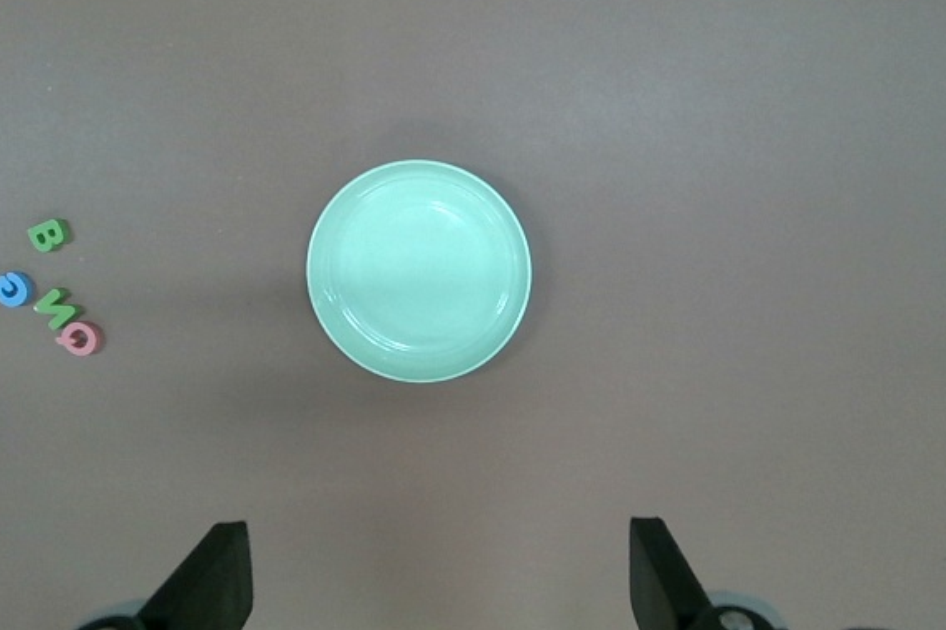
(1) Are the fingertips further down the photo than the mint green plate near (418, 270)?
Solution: yes
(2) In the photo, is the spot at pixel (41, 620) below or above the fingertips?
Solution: below
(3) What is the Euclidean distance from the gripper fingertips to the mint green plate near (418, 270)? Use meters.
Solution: 0.436 meters
